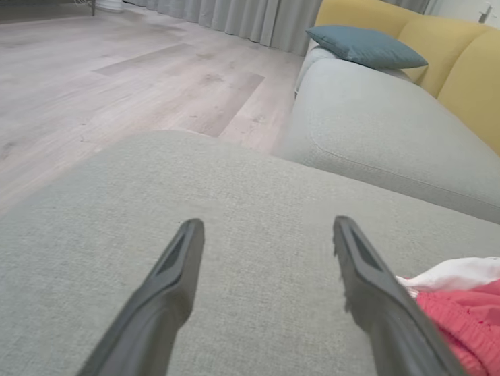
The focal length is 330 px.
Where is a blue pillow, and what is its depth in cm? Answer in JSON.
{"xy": [366, 47], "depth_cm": 157.2}
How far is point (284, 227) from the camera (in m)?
0.32
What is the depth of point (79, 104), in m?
1.26
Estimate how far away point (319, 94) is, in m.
0.92
